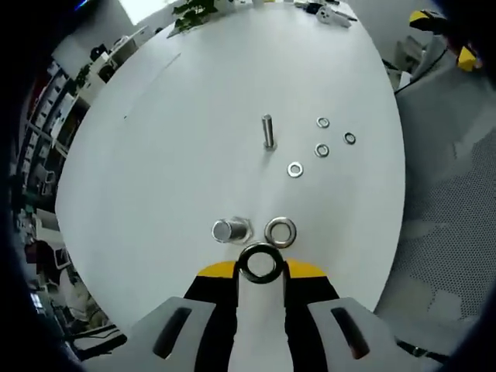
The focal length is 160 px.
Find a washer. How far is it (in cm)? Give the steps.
Position in the image: (276, 221)
Edge pixels: (269, 221), (291, 243)
Size in pixels = sqrt((291 - 269)^2 + (243 - 221)^2) = 31 px
Actual size: about 3.6 cm
Depth = focal length * actual size / size in pixels = 160 * 3.6 / 31 = 18.6 cm
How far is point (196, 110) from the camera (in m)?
0.243
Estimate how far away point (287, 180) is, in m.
0.197
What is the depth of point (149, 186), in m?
0.220
